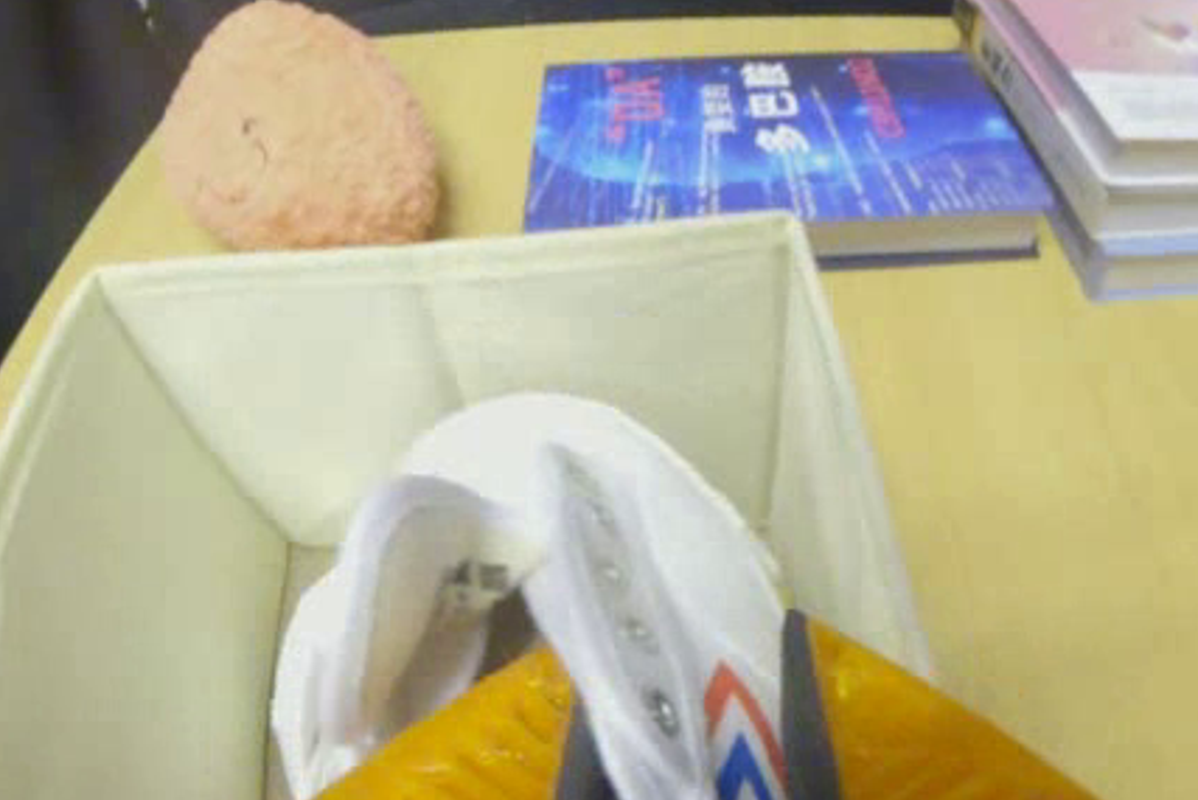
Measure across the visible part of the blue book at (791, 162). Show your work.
Real size: about 26.0 cm
Opposite edges: (532, 170), (1031, 155)
Size in pixels = sqrt((1031 - 532)^2 + (170 - 155)^2) = 499 px
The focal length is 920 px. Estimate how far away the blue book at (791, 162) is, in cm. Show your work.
Distance from the camera = focal length * real size / size in pixels = 920 * 26.0 / 499 = 47.9 cm
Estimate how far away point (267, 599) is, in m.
0.282
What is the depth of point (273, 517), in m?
0.291
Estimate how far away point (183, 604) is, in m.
0.227
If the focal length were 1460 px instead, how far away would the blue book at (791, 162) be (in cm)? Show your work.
Distance from the camera = focal length * real size / size in pixels = 1460 * 26.0 / 499 = 76.1 cm
